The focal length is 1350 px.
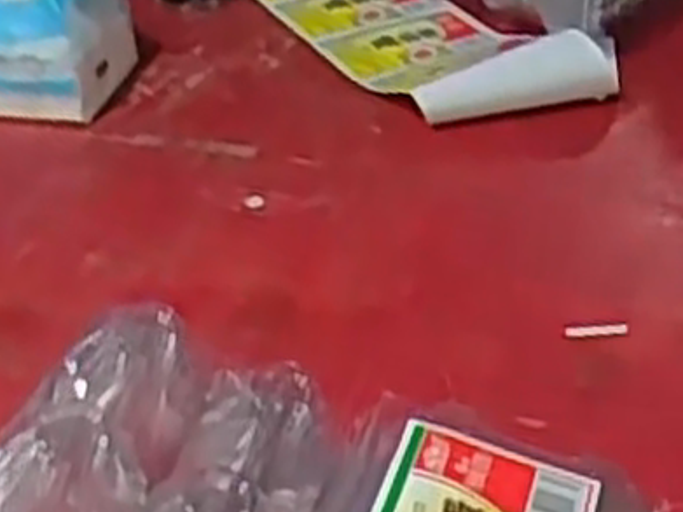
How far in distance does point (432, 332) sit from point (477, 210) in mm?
125

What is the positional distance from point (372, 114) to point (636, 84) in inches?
7.37

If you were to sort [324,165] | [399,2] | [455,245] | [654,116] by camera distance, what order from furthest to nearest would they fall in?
[399,2] > [654,116] > [324,165] > [455,245]

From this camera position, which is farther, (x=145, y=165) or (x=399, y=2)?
(x=399, y=2)

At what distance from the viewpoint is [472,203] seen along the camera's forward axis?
745 millimetres

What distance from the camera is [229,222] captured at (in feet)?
2.497

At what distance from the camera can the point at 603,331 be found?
0.659 metres

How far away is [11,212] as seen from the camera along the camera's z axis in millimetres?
776

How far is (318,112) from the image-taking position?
85.5 centimetres

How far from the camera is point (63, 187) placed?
79.2cm

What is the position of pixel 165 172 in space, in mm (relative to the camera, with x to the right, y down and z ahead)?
(-104, -50, 812)

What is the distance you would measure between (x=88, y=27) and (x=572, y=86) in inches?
12.18

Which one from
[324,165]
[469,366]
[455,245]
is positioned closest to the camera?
[469,366]

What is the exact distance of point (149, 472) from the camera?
482 millimetres

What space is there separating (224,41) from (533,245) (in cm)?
34.3

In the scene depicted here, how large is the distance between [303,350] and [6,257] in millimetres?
187

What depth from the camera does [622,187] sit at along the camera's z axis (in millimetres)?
801

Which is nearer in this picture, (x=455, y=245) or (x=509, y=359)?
(x=509, y=359)

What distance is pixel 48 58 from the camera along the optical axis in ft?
2.779

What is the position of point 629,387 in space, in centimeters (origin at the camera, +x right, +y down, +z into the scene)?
(13.5, 6.1, 62.5)

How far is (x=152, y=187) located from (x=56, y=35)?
12.1cm

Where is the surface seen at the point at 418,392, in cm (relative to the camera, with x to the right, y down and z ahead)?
(3.5, 6.2, 61.9)
